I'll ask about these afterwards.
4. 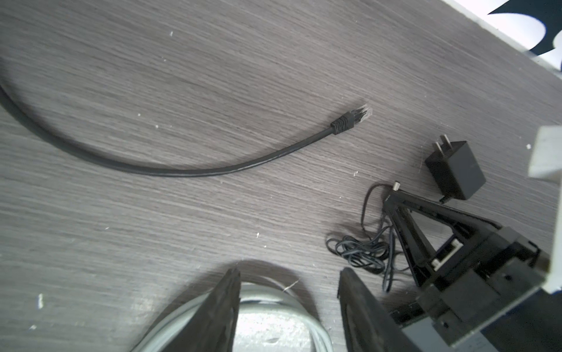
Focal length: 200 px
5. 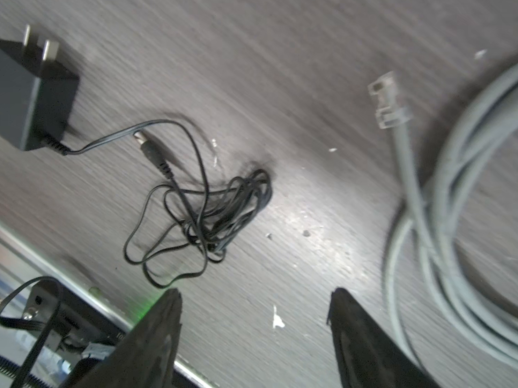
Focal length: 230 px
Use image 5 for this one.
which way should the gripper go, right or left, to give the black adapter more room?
right
